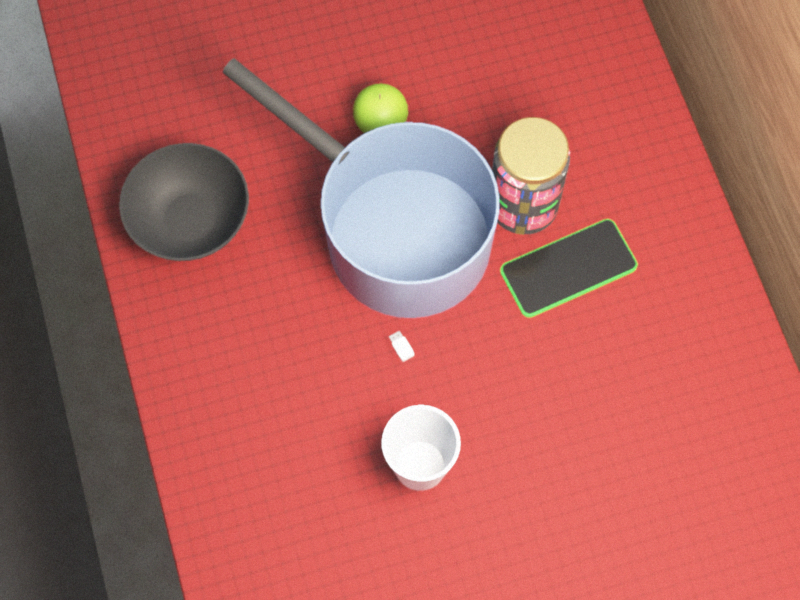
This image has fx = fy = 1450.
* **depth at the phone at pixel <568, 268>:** 1.7 meters
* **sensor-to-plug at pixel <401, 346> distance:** 1.7 meters
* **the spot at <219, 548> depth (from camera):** 1.6 meters
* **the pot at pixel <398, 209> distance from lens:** 1.7 meters
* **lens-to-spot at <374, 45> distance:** 1.8 meters
